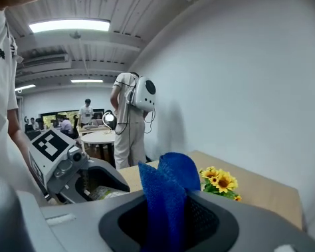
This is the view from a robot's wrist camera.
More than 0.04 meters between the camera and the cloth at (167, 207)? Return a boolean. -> true
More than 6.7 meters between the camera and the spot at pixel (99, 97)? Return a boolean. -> false
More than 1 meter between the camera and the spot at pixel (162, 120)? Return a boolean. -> true
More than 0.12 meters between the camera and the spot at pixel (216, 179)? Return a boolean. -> true
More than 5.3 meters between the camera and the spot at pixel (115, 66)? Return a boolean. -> false
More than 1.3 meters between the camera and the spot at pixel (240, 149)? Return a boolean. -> false
